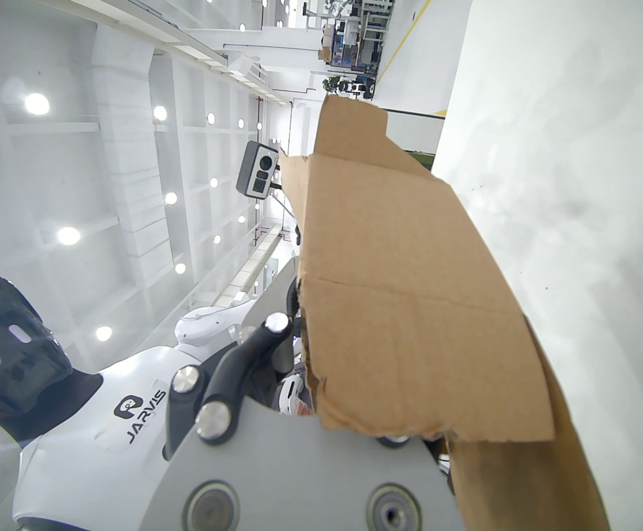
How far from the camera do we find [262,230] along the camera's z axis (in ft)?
24.586

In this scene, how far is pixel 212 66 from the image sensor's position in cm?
505.9

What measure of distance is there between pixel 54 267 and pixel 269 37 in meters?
6.097

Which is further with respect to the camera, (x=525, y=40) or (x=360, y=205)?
(x=525, y=40)

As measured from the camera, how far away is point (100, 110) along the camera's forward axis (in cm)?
355.5

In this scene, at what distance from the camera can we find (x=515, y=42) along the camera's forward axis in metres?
0.292

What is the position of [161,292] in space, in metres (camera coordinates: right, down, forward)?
(-3.064, 0.784, 4.876)

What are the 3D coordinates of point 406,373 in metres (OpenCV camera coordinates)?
(0.026, 0.033, 0.063)

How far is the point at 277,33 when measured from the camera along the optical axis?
16.707ft

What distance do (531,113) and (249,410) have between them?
411 millimetres

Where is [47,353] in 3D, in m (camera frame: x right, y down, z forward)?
(-0.426, 0.162, 0.358)

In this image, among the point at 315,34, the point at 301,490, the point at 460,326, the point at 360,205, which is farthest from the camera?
the point at 315,34

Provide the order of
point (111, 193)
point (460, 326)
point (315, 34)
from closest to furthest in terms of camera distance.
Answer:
point (460, 326), point (111, 193), point (315, 34)

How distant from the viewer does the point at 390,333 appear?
70 mm

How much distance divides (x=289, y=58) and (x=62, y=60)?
4222 millimetres

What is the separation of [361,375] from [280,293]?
0.048 meters

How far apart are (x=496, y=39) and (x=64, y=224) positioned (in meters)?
5.118

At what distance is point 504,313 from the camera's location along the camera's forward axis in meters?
0.079

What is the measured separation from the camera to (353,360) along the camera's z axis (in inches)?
2.54

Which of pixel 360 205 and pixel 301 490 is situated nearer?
pixel 301 490

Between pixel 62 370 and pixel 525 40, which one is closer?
pixel 525 40

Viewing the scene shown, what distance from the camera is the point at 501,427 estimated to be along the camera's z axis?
59mm

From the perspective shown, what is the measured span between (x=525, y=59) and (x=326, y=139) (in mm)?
373
